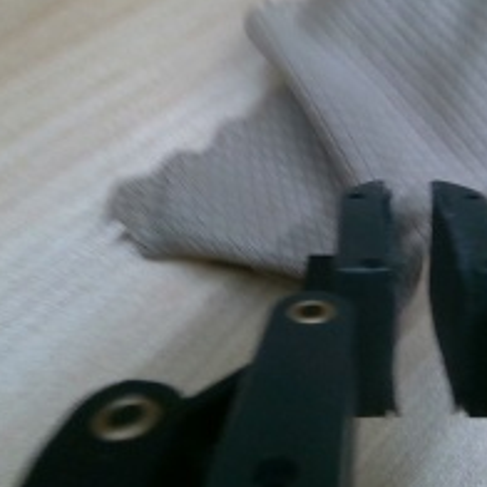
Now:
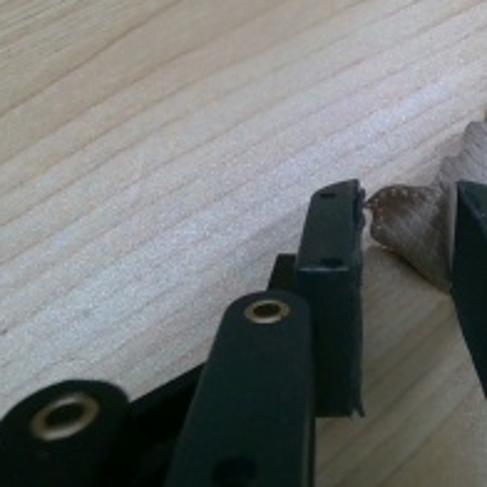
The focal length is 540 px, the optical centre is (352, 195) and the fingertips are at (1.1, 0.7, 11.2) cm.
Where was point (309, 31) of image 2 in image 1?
[67, 47]
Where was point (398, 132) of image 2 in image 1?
[161, 143]
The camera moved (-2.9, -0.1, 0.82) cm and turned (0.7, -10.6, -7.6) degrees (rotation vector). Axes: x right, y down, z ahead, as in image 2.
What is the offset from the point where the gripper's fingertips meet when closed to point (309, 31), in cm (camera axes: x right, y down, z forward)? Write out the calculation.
In image 1: (67, 47)
Lens distortion: small
With the camera's turn undone = (67, 47) rotated by (-0.7, 10.6, 7.6) degrees = (204, 37)
Parallax in x = 204 - 309 = -105 px
Pixels from centre = 204 - 352 = -148 px
Depth = (focal length * move right - pixels from centre * move ahead) / parallax = (540 * (-2.9) - (-148) * 0.82) / (-105) = (-1566 - (-121.36)) / (-105) = -1444.64 / (-105) = 13.8 cm
Right of the camera = (x - centre x) * depth / focal length = (309 - 352) * 13.8 / 540 = -1.1 cm
Down from the camera = (y - centre y) * depth / focal length = (31 - 195) * 13.8 / 540 = -4.2 cm
Offset = (right, down, depth) - fingertips = (-1.1, -4.2, 13.8) - (1.1, 0.7, 11.2) = (-2.2, -4.9, 2.6) cm
Would the fingertips close on that exact spot? no
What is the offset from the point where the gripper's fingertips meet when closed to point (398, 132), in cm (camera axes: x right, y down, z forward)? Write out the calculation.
In image 1: (161, 143)
Lens distortion: small
With the camera's turn undone = (161, 143) rotated by (-0.7, 10.6, 7.6) degrees = (275, 135)
Parallax in x = 275 - 398 = -123 px
Pixels from centre = 275 - 352 = -77 px
Depth = (focal length * move right - pixels from centre * move ahead) / parallax = (540 * (-2.9) - (-77) * 0.82) / (-123) = (-1566 - (-63.14)) / (-123) = -1502.86 / (-123) = 12.2 cm
Right of the camera = (x - centre x) * depth / focal length = (398 - 352) * 12.2 / 540 = 1.0 cm
Down from the camera = (y - centre y) * depth / focal length = (132 - 195) * 12.2 / 540 = -1.4 cm
Offset = (right, down, depth) - fingertips = (1.0, -1.4, 12.2) - (1.1, 0.7, 11.2) = (-0.1, -2.1, 1.0) cm
Would the fingertips close on that exact spot? no
